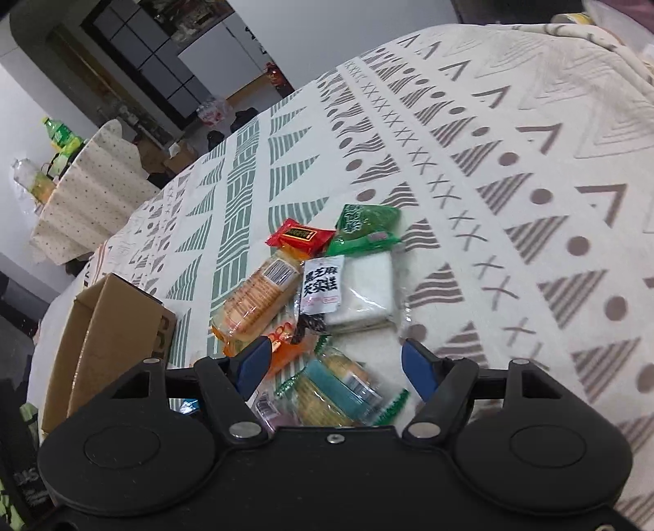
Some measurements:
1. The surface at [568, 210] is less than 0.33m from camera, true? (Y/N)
Y
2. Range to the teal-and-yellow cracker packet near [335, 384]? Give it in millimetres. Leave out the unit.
166
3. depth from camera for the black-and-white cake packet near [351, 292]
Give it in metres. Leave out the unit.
0.187
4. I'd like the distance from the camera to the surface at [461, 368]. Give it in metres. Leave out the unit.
0.085
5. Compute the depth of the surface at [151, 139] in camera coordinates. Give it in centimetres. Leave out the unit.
252.7
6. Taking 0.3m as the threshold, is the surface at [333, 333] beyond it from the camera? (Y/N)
N
